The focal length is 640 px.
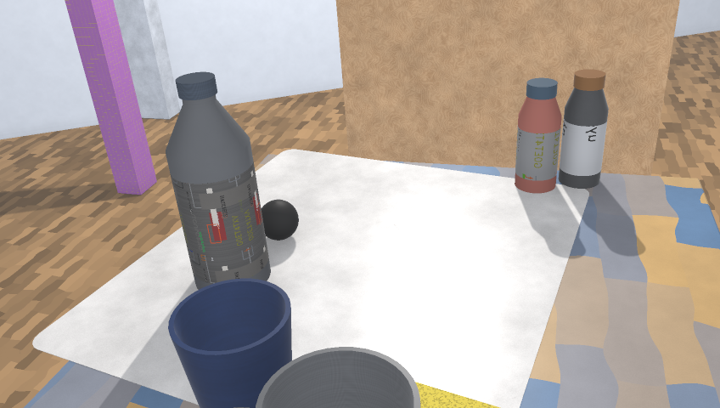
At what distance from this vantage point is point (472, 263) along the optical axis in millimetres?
571

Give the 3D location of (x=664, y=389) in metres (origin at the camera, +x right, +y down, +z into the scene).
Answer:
(0.203, 0.124, 0.427)

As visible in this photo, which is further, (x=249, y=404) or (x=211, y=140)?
(x=211, y=140)

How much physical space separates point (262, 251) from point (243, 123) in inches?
92.50

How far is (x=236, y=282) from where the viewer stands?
39.2 cm

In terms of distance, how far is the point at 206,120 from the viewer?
492 millimetres

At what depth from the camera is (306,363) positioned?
1.105 ft

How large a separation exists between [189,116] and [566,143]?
391 millimetres

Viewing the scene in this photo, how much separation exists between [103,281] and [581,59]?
1.40m

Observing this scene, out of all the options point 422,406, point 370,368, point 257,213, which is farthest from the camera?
point 257,213

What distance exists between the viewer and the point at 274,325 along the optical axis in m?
0.39

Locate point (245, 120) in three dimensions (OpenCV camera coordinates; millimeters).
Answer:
(-512, -375, 2867)

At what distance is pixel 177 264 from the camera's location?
1.977 ft

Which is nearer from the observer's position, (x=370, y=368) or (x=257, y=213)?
(x=370, y=368)

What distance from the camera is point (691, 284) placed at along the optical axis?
525 millimetres

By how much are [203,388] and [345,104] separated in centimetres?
84.6

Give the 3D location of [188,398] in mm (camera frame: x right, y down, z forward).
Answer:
(-120, 136, 449)

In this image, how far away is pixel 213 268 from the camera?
1.759 feet

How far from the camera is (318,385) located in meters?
0.35

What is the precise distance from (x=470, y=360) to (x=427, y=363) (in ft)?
0.10

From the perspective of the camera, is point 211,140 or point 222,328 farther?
point 211,140

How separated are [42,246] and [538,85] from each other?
180.2 cm

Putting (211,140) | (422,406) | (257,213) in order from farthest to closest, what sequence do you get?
1. (257,213)
2. (211,140)
3. (422,406)
